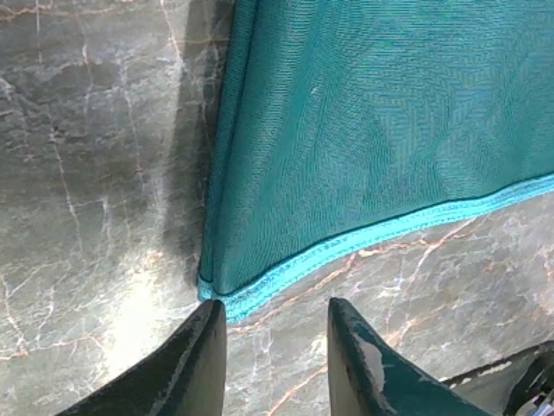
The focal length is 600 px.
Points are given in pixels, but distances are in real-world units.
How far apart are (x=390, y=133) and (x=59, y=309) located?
104mm

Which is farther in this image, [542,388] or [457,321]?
[542,388]

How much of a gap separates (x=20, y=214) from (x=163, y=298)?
0.053 m

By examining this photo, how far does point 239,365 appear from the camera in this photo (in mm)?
212

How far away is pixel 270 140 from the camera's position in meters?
0.147

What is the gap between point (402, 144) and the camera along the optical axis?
18.6cm

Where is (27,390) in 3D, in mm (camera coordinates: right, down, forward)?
(-65, 48, 156)

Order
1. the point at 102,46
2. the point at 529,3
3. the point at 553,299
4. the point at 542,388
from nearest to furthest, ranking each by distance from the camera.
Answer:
the point at 102,46, the point at 529,3, the point at 553,299, the point at 542,388

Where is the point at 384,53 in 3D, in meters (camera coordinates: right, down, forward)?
(0.028, -0.040, 0.159)

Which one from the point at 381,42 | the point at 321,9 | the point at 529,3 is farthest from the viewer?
the point at 529,3

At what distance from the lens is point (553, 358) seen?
0.482 metres

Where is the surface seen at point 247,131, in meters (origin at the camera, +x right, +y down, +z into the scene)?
(-0.007, -0.018, 0.143)

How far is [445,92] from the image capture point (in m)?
0.185

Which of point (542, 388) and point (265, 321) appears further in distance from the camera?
point (542, 388)

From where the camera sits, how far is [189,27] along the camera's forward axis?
0.124 metres

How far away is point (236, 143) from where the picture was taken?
14.4 cm

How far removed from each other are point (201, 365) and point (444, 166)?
137 mm

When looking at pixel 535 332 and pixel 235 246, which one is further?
pixel 535 332

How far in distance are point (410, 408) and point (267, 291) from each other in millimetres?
99

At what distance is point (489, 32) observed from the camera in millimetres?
182

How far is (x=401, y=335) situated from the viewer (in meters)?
0.284

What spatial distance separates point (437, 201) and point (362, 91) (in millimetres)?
74

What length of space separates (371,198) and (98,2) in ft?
0.354
